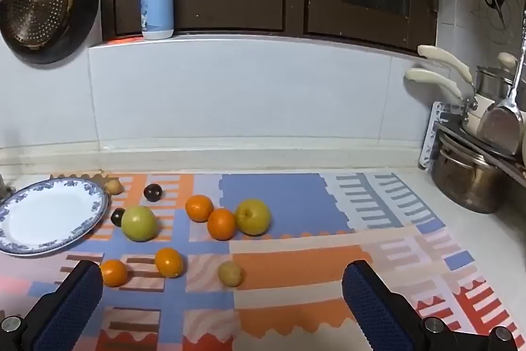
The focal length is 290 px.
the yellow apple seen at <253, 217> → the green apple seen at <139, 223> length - 146 millimetres
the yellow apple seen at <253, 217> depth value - 371 millimetres
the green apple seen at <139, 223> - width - 50 millimetres
